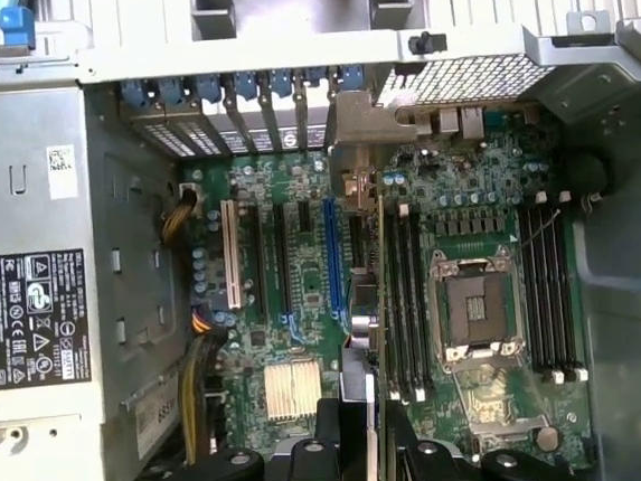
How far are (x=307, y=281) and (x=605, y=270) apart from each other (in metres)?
0.236

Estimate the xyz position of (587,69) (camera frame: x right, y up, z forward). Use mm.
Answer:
(164, 105, 266)

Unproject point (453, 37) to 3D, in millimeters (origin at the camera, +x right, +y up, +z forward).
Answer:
(67, 102, 220)

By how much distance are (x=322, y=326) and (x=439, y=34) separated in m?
0.230

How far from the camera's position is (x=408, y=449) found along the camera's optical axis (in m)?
0.104

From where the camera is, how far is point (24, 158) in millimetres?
213

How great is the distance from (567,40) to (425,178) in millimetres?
150

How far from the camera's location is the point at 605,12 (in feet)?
0.791

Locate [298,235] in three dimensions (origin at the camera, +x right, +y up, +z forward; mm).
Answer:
(-18, 4, 364)

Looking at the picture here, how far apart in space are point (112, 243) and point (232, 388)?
0.172m

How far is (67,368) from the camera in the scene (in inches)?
8.22

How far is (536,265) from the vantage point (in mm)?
365

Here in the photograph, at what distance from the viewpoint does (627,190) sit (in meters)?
0.310

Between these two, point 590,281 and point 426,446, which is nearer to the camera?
point 426,446

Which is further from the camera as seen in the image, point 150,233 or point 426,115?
point 426,115

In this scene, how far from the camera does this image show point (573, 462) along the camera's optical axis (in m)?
0.358

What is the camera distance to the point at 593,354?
357mm

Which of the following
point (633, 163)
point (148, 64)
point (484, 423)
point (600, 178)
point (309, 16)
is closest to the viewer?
point (148, 64)

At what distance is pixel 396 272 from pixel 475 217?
0.082 meters

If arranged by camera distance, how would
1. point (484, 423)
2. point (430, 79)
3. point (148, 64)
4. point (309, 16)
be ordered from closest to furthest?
point (148, 64), point (430, 79), point (484, 423), point (309, 16)

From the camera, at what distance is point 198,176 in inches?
14.36

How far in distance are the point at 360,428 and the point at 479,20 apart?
1.322ft
